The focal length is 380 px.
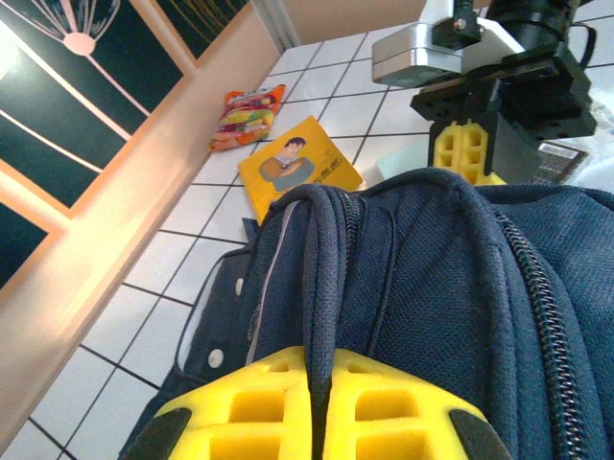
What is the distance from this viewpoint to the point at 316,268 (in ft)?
0.310

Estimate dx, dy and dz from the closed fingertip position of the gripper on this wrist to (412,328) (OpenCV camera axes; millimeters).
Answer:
(27, -9, 6)

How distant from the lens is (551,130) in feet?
0.804

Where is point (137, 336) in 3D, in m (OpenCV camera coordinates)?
(-0.217, 0.136, 0.489)

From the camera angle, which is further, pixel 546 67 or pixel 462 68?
pixel 462 68

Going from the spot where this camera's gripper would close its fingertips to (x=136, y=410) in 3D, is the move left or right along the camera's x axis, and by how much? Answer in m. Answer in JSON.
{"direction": "left", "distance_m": 0.189}

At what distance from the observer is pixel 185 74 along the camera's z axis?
675mm

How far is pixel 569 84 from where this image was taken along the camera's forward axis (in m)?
0.213

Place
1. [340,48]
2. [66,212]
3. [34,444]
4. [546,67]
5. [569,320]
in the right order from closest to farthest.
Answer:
[569,320]
[546,67]
[34,444]
[66,212]
[340,48]

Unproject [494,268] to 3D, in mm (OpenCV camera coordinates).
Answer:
(48, 9, 95)

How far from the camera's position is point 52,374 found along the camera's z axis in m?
0.521

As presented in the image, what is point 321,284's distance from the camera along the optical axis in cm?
8.9

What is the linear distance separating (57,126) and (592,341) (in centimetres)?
61.8

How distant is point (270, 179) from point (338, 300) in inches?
18.33

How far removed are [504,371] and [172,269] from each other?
0.514 m

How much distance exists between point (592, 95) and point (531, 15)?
24.0cm

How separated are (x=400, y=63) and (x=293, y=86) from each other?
54.3cm

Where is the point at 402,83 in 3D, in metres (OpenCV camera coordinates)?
(0.061, -0.093, 0.236)

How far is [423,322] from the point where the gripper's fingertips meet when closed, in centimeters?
3.2

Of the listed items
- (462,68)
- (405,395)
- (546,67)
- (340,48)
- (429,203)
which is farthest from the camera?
(340,48)

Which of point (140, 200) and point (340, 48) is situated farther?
point (340, 48)

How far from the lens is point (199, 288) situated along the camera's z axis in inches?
19.38

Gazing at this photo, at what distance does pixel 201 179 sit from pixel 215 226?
13.5 centimetres

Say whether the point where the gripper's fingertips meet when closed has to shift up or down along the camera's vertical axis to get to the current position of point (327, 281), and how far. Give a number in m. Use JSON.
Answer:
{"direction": "up", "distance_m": 0.023}

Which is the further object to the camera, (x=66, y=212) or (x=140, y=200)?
(x=140, y=200)

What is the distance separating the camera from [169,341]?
0.460m

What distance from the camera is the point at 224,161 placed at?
25.86 inches
